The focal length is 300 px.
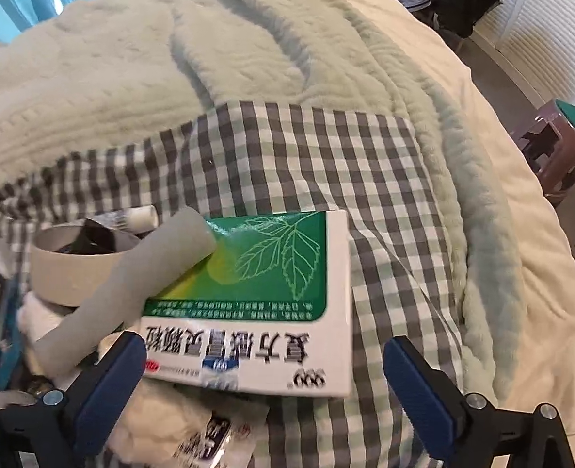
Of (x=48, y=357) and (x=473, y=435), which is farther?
(x=48, y=357)

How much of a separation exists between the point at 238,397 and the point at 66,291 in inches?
3.97

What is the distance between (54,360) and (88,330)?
0.089 feet

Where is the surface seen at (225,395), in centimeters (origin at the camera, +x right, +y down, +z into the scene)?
(-3.0, 8.2, 13.3)

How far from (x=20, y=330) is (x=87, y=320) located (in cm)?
5.6

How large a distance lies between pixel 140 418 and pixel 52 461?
0.272 feet

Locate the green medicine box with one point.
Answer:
(266, 293)

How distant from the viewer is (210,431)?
11.6 cm

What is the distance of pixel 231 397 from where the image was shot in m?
0.133

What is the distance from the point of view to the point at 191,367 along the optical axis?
9.9 centimetres

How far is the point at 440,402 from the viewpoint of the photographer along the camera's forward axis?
65 mm

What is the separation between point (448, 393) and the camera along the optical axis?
67 mm

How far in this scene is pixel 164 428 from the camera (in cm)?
10.7

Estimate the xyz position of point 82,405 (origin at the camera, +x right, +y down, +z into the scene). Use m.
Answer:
(-0.051, 0.043, 0.053)

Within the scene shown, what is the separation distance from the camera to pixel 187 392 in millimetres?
124

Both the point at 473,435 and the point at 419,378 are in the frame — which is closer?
the point at 473,435

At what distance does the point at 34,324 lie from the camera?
0.105 metres
